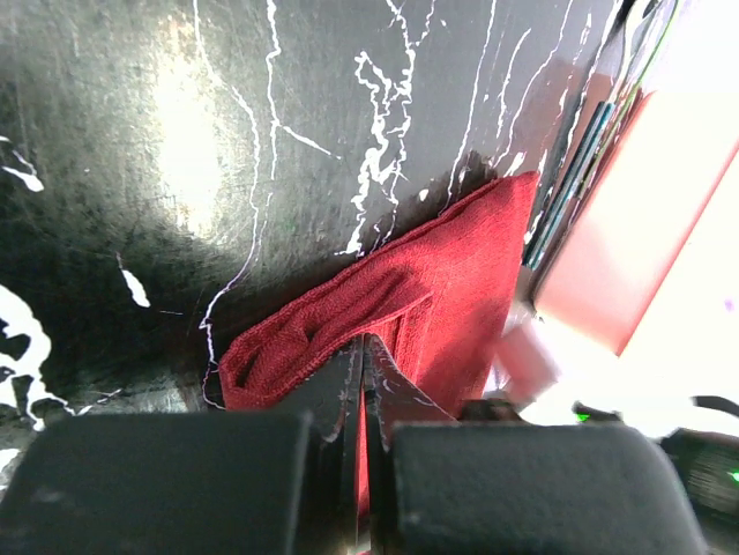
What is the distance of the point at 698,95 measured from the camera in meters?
0.360

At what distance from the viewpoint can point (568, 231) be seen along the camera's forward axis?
15.25 inches

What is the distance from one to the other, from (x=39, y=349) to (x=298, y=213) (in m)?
0.061

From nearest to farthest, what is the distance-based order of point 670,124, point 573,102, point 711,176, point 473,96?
point 473,96, point 573,102, point 711,176, point 670,124

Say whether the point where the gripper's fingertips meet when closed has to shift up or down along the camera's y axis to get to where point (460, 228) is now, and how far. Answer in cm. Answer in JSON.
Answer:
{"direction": "up", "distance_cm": 4.0}

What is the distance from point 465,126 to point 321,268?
0.251ft

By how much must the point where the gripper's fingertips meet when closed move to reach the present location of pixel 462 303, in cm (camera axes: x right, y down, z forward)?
(4.1, -1.0, 4.4)

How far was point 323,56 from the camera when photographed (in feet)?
0.318

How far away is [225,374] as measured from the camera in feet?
0.367

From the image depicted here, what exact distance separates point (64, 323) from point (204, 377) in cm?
4.1

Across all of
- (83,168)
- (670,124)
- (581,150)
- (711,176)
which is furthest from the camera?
(670,124)

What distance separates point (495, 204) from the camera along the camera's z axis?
184 mm

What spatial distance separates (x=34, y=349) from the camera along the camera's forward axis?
0.251 feet

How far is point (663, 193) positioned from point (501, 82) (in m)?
0.259

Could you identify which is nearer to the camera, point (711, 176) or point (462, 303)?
point (462, 303)

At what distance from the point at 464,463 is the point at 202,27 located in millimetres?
78

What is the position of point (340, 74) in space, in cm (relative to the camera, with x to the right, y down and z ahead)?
(-0.7, -4.8, 10.3)

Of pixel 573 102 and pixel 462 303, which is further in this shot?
pixel 573 102

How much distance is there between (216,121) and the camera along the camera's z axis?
0.276ft

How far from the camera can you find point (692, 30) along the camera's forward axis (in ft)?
1.420

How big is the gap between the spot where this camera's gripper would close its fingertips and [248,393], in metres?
0.048

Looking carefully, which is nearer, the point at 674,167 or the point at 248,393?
the point at 248,393

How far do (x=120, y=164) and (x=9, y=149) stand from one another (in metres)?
0.015

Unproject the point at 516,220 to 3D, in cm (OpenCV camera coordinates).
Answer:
(6.4, -2.7, 19.7)

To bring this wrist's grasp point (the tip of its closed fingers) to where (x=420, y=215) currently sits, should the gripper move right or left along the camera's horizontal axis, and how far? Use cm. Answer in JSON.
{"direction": "right", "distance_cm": 2.0}

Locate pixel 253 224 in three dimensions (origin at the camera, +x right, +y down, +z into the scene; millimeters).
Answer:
(-27, -13, 103)

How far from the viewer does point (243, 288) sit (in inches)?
4.34
